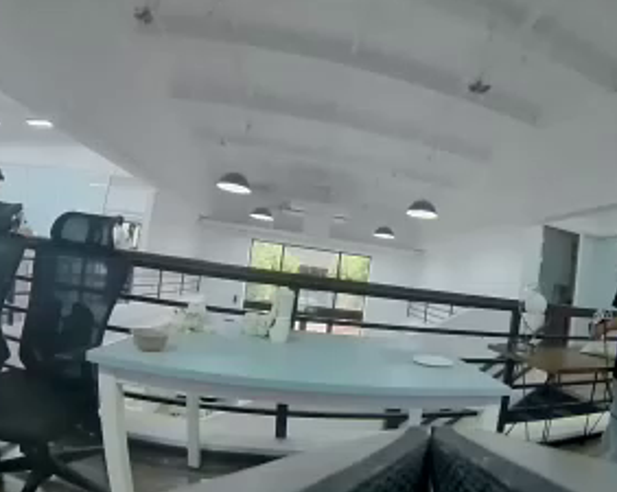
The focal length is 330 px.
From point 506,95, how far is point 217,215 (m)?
5.44m
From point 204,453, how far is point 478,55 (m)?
4.26m
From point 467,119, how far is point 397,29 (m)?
1.81m
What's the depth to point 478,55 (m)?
3.10m
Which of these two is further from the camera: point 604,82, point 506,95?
point 506,95
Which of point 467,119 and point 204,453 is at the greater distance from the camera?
point 467,119
